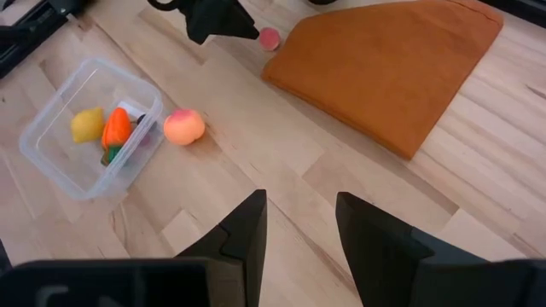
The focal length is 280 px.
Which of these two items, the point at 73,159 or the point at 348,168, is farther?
the point at 73,159

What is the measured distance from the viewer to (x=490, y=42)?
35.0 cm

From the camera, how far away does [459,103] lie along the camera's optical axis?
1.118 ft

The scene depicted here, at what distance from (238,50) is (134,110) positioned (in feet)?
0.629

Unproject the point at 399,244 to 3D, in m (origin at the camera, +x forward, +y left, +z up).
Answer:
(0.066, -0.030, -0.021)

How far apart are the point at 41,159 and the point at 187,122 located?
0.673ft

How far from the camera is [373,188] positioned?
0.330 metres

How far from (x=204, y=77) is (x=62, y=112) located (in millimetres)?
214

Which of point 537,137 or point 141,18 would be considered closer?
point 537,137

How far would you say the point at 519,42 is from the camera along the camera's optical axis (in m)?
0.350

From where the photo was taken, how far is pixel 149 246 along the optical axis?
365 mm

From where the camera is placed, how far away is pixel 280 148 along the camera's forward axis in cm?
36.9

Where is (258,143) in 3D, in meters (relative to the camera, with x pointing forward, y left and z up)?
(0.378, 0.020, 0.017)

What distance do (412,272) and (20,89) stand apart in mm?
707

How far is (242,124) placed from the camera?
39.3 cm

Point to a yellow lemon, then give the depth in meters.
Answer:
(87,125), 0.405 meters

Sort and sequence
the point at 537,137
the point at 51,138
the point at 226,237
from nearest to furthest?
the point at 226,237, the point at 537,137, the point at 51,138

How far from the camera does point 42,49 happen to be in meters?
0.549
